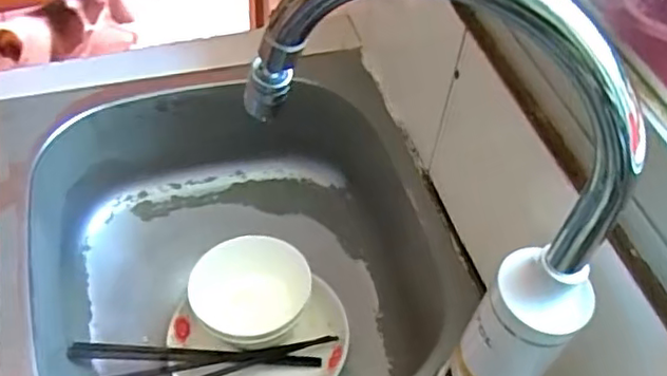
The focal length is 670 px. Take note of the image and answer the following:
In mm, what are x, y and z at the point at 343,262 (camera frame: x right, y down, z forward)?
(12, 87, 782)

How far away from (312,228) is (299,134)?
113mm

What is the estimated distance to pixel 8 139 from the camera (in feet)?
2.179

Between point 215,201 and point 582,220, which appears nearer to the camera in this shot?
point 582,220

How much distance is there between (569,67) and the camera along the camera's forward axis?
0.979ft

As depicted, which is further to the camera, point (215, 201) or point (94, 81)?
point (215, 201)

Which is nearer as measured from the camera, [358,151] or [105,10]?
[358,151]

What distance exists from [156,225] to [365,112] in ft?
0.907

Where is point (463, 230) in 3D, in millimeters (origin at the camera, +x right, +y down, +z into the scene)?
(154, 50, 792)

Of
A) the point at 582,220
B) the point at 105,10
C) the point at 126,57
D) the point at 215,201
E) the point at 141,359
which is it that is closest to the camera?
the point at 582,220

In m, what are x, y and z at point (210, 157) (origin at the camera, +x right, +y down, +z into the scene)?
(-0.146, -0.036, 0.798)

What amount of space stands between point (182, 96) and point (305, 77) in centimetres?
13.9

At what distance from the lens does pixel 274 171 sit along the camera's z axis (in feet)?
2.681

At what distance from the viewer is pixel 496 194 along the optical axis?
74.7 centimetres

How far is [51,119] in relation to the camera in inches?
26.88

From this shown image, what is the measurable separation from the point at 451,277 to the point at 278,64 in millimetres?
323

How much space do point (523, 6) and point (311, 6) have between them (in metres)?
0.102

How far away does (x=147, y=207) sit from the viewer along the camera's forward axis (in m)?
0.795

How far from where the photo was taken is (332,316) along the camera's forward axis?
0.705 meters

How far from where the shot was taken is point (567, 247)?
35.9 cm

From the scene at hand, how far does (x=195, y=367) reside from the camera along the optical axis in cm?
65.7

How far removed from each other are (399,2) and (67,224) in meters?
0.442

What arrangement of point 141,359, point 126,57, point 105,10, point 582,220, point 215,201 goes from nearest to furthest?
point 582,220 → point 141,359 → point 126,57 → point 215,201 → point 105,10
